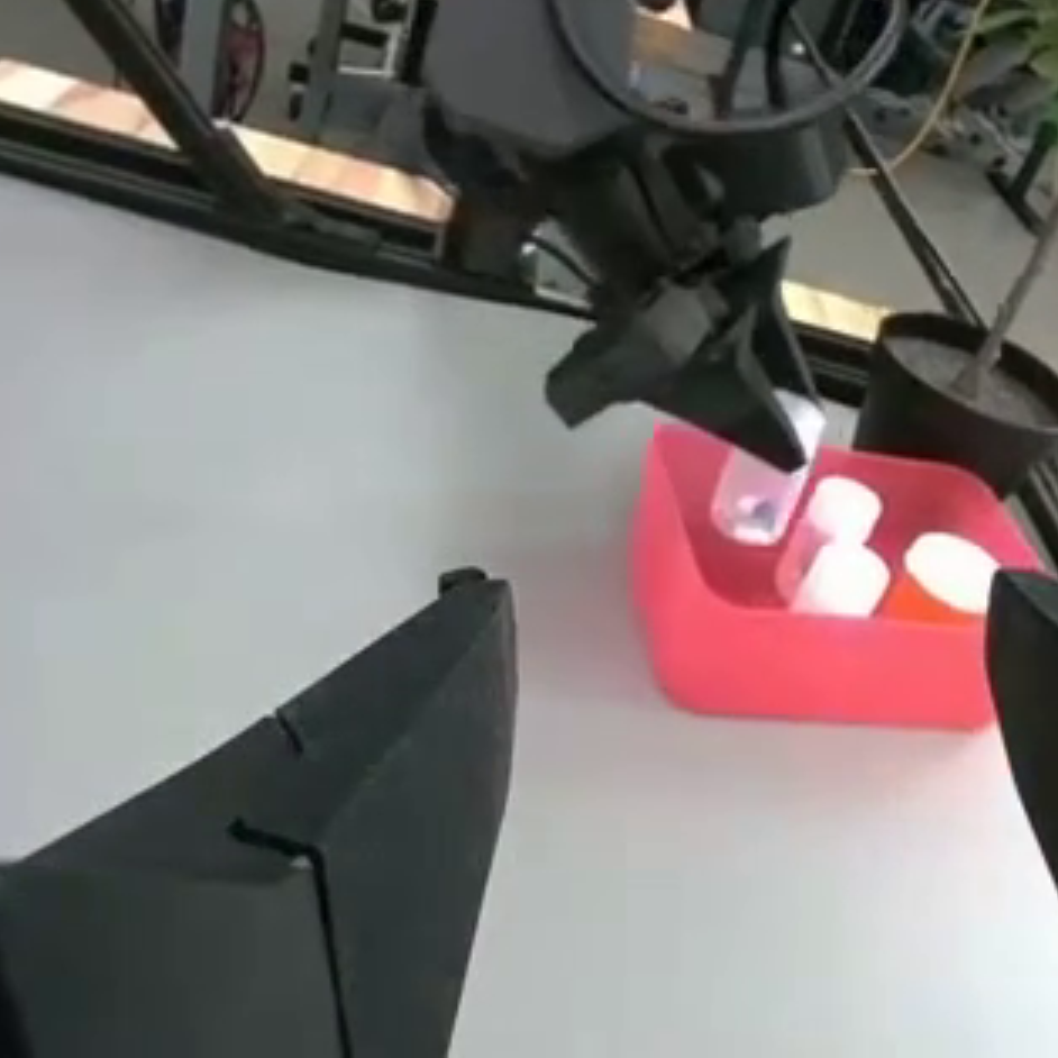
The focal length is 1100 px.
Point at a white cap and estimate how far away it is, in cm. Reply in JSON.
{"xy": [850, 574], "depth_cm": 46.2}
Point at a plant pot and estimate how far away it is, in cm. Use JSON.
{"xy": [992, 436], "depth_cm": 54.5}
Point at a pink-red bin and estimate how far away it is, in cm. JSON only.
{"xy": [753, 658], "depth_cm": 43.0}
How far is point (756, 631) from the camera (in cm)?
41.9
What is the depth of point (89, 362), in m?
0.51
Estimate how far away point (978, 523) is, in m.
0.54
